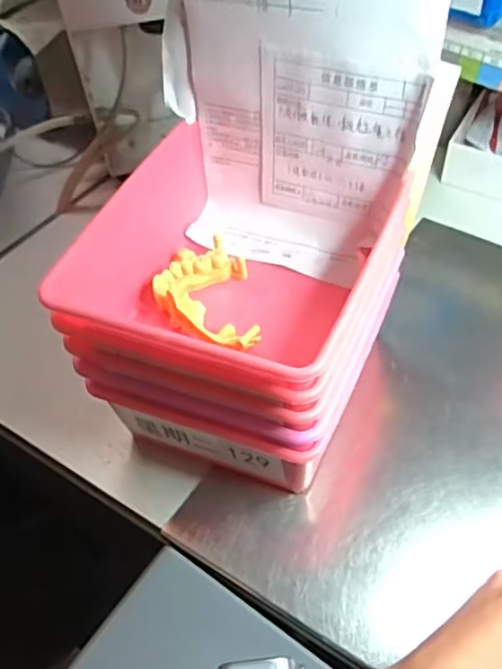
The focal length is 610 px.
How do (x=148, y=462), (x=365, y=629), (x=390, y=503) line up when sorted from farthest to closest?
(x=148, y=462)
(x=390, y=503)
(x=365, y=629)

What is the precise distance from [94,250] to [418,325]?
41.5cm

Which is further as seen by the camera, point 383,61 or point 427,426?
point 427,426

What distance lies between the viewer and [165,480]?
1.349 ft

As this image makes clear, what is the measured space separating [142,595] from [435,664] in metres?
0.184

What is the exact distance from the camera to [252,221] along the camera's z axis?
0.443m

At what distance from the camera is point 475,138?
0.642 metres

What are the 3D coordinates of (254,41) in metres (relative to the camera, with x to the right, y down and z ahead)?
(0.004, -0.162, 0.375)

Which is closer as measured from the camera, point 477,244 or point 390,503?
point 390,503

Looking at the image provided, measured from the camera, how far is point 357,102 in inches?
14.54

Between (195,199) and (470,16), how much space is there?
10.50 inches

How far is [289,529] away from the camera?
377 mm

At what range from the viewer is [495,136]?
2.109 ft

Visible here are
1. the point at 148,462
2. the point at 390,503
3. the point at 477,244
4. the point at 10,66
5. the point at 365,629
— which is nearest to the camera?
the point at 365,629

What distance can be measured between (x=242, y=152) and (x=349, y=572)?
278 millimetres

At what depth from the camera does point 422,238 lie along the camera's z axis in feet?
2.105

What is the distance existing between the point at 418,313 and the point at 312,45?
370mm

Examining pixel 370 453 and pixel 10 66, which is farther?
pixel 10 66

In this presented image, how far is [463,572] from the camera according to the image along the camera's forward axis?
0.349m

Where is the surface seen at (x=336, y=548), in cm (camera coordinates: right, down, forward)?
(5.3, 13.4, 36.7)

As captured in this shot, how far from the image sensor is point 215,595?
36.3cm

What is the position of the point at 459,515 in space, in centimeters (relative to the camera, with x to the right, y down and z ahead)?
(13.4, 11.6, 37.1)

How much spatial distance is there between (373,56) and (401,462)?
0.794 ft
